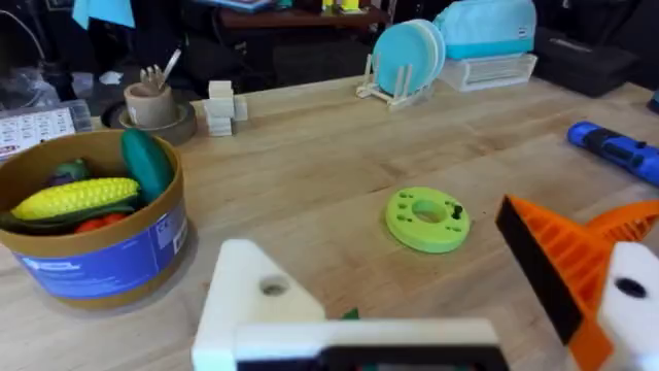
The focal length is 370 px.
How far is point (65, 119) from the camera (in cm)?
48.4
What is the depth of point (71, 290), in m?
0.281
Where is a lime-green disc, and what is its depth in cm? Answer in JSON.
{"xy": [426, 216], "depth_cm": 42.9}
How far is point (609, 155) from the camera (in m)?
0.542
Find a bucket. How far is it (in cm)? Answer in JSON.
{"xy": [99, 268], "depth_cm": 26.9}
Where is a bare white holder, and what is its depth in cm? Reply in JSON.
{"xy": [404, 98], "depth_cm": 64.6}
